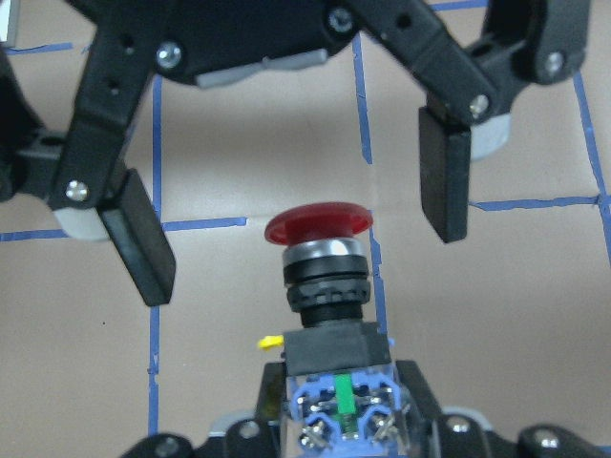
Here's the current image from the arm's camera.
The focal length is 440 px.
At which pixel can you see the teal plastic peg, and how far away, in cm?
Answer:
The camera can't see the teal plastic peg from here.
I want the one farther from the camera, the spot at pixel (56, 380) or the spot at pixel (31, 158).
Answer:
The spot at pixel (56, 380)
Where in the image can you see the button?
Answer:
(324, 286)
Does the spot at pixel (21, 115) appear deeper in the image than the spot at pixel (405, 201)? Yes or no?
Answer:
No
